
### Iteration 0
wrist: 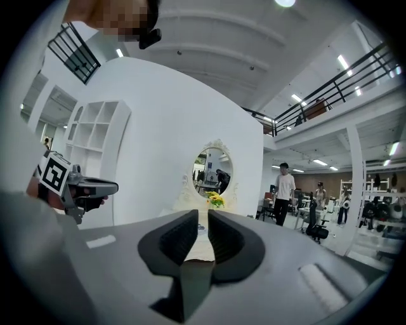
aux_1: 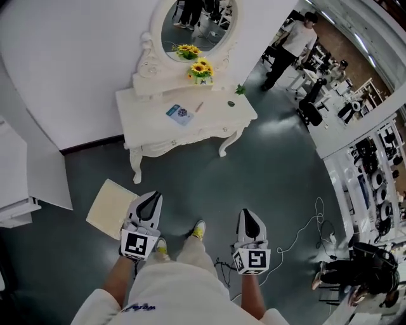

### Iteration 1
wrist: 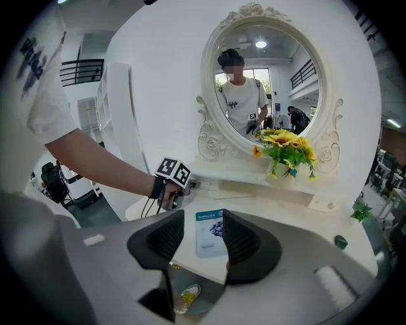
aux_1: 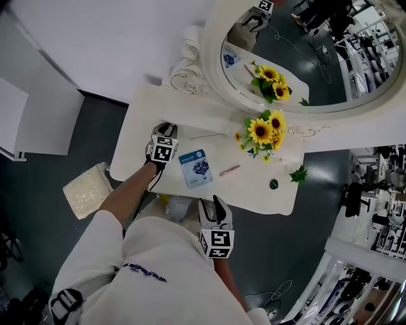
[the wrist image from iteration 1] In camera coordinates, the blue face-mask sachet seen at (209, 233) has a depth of 25 centimeters.
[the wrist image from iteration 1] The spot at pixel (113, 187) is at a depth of 19 centimeters.
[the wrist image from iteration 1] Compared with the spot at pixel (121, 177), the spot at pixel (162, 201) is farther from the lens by 8 centimeters.
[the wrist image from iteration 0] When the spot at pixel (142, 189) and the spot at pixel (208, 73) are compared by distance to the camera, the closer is the spot at pixel (142, 189).
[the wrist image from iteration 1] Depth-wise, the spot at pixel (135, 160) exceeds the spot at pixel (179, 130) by 38 centimeters.
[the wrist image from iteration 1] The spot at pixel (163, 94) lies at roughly 60 centimeters from the camera.
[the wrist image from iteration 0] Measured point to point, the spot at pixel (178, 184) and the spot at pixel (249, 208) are 93 centimeters apart.
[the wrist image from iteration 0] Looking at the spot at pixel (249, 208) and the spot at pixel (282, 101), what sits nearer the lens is the spot at pixel (249, 208).
